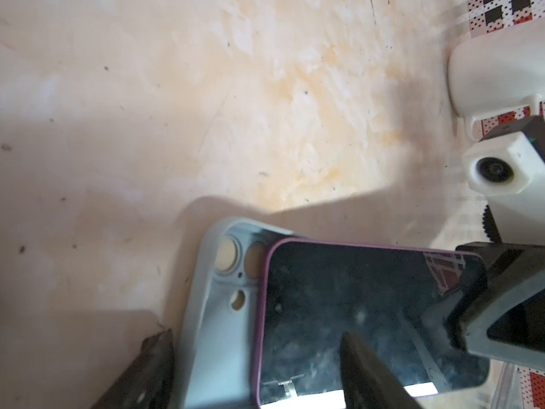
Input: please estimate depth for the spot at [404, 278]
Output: ~14.7 cm
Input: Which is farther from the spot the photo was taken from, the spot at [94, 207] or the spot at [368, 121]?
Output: the spot at [368, 121]
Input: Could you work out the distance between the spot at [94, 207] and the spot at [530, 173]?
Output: ~23.6 cm
